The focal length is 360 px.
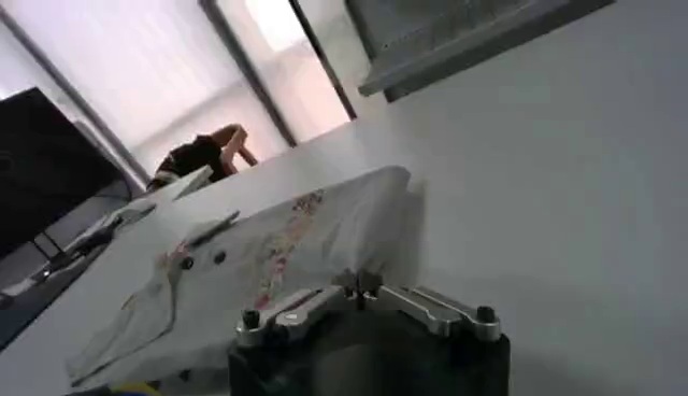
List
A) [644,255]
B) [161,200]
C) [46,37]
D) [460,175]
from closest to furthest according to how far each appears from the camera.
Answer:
1. [644,255]
2. [460,175]
3. [161,200]
4. [46,37]

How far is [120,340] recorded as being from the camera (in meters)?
0.353

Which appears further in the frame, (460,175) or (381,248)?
(460,175)

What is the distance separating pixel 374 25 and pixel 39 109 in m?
1.117

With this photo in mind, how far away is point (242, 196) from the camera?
580 millimetres

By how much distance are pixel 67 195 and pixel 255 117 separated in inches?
45.15

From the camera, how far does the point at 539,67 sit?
39.8 cm

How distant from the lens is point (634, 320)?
0.143m

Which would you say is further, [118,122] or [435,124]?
[118,122]

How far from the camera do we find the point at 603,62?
1.088 feet

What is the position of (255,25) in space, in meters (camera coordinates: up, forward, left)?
(0.865, 1.709, 0.448)

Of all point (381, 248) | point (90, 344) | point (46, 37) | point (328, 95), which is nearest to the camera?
point (381, 248)

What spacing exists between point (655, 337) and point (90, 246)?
101.3cm

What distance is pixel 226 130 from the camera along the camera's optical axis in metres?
1.913

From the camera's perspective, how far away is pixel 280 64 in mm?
1787

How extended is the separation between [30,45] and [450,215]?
2.877 m

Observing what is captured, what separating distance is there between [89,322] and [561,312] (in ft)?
1.810

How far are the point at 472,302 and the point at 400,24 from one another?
1.354m

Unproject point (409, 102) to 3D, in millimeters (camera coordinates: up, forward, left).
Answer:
(153, 535, -92)

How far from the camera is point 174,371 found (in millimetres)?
261

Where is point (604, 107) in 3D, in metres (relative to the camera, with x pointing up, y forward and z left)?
(0.076, 0.273, -0.199)

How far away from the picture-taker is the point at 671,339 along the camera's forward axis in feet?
0.434

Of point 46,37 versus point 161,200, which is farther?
point 46,37
